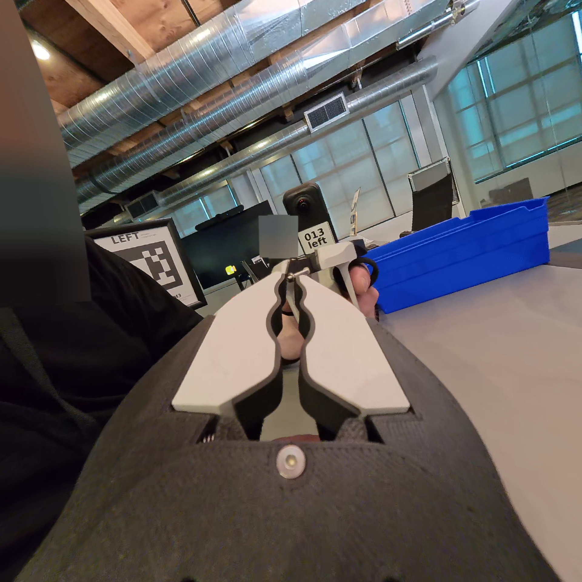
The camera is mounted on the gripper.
Distance to the point at (161, 87) exceeds distance to the point at (380, 399) by how much?
A: 8 ft B: 21 ft C: 13 ft D: 35 ft
A
For this image, determine the depth of the point at (45, 45).
A: 7 ft B: 4 ft
A
How far is the point at (161, 87) from the point at (380, 399)?
A: 16 ft B: 11 ft
B
Assess if the point at (332, 70) is at a larger distance from the camera than the point at (483, 126).
A: Yes B: No
B
Please estimate how far the point at (45, 45) lies from the point at (131, 130).
A: 3 ft B: 1 ft
A
What's the range from the camera to the point at (131, 130)?
A: 9 ft B: 16 ft C: 27 ft
A
What distance is there between the point at (483, 126) and the point at (317, 418)?
A: 20 ft B: 13 ft C: 9 ft D: 31 ft
A
